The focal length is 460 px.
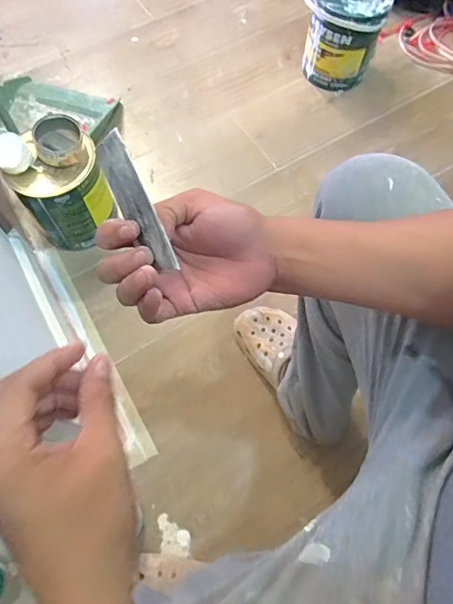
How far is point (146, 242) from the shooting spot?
337 mm

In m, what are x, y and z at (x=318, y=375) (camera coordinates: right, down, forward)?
(0.132, 0.103, 0.686)

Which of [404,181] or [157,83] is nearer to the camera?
[404,181]

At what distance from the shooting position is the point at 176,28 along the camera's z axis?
116.4 centimetres

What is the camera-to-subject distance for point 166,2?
1.22 meters

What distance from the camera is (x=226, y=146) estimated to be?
106.8 cm

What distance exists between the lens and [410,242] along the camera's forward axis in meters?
0.36

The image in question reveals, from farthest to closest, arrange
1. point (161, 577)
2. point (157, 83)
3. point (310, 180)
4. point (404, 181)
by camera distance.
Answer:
point (157, 83) → point (310, 180) → point (161, 577) → point (404, 181)

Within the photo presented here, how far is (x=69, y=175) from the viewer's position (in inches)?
30.86

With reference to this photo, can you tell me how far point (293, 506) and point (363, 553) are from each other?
43.5 centimetres

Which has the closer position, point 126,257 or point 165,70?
point 126,257

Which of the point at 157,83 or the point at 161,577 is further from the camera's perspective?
the point at 157,83

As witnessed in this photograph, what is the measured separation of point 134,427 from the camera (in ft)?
2.76

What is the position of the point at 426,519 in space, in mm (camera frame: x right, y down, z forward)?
(156, 167, 383)

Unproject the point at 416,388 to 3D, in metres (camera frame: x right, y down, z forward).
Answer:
(0.172, 0.076, 0.433)

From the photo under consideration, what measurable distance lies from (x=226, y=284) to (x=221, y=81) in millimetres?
931

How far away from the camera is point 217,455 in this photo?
2.715 ft

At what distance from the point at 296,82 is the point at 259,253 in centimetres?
93.3

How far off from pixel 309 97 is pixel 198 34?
1.190 feet

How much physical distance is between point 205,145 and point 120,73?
0.31 metres

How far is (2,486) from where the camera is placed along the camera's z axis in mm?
242

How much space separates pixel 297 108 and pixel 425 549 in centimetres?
99.2

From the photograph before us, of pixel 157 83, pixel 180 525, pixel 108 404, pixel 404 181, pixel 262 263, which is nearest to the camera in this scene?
pixel 108 404
